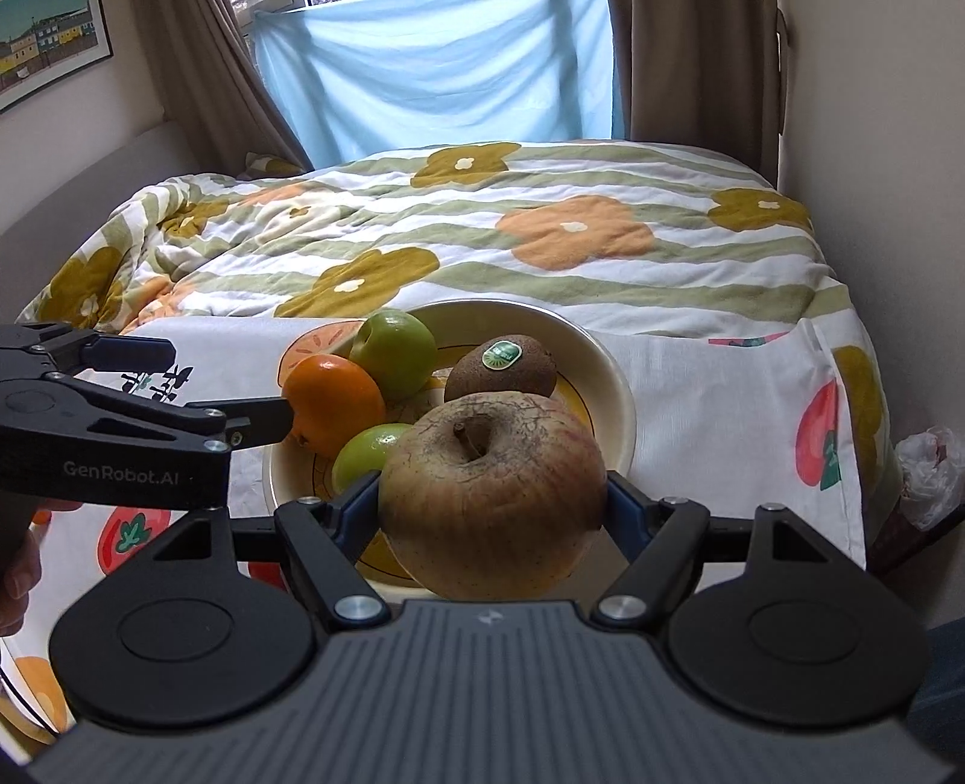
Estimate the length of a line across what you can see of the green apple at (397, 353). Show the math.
Real size ≈ 5.1 cm
Edges: (367, 319), (424, 384)
Size in pixels = √((424 − 367)² + (384 − 319)²) = 86 px
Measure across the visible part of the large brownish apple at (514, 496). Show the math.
Real size ≈ 6.0 cm
Edges: (379, 496), (605, 496)
Size in pixels = 605 − 379 = 226 px
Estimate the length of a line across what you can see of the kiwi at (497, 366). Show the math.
Real size ≈ 5.7 cm
Edges: (452, 369), (555, 364)
Size in pixels = √((555 − 452)² + (369 − 364)²) = 103 px
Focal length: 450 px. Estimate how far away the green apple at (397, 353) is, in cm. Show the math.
Depth = focal length × real size / size in pixels = 450 × 5.1 / 86 = 26.7 cm
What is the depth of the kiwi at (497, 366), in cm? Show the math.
Depth = focal length × real size / size in pixels = 450 × 5.7 / 103 = 24.9 cm
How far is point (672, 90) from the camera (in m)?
1.037
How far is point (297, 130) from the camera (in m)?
1.487
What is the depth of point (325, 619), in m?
0.056
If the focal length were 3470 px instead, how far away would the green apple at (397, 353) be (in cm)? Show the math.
Depth = focal length × real size / size in pixels = 3470 × 5.1 / 86 = 205.8 cm
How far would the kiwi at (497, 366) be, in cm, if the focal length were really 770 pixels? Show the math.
Depth = focal length × real size / size in pixels = 770 × 5.7 / 103 = 42.6 cm
